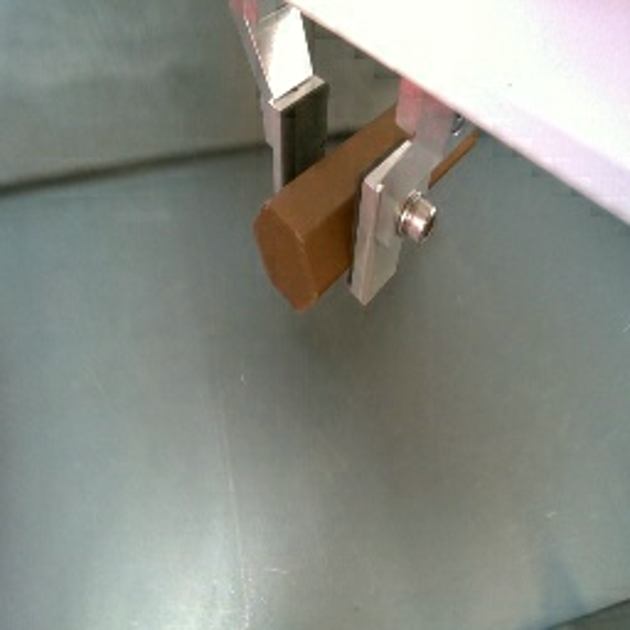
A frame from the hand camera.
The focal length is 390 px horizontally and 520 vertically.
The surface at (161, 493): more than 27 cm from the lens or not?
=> no
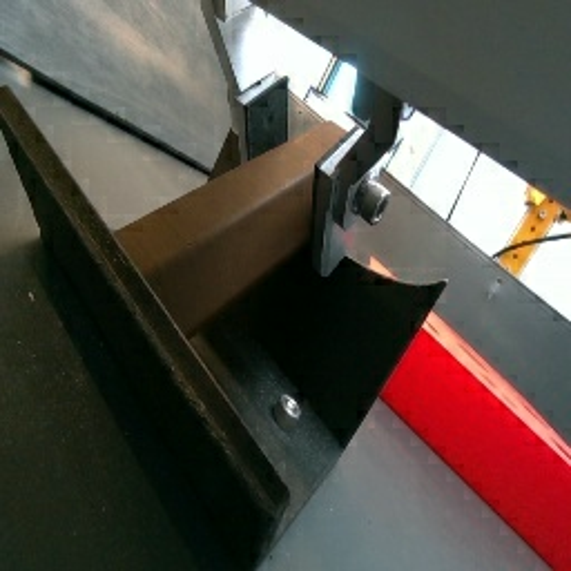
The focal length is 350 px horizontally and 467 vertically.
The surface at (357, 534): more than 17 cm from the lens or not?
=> no
